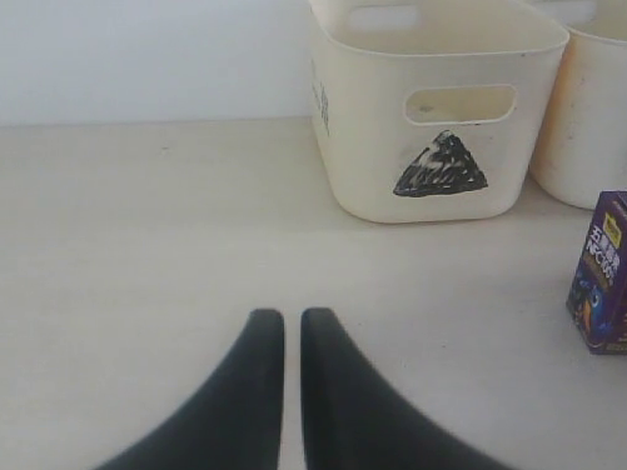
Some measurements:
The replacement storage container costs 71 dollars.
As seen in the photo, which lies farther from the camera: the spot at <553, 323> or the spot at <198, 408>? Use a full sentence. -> In terms of distance to the camera, between the spot at <553, 323> and the spot at <198, 408> the larger belongs to the spot at <553, 323>.
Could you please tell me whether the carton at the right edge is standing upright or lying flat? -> Standing upright
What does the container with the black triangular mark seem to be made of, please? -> It seems to be made of plastic.
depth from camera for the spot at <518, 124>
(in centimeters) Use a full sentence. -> From the lens, the spot at <518, 124> is about 45.7 centimetres away.
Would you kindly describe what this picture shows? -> Two dark gripper fingers reach over a pale tabletop with two off-white bins at the back and a small purple drink carton at the right edge.
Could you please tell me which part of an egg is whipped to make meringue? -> The egg white
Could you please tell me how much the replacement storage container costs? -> The replacement storage container costs 71 dollars.
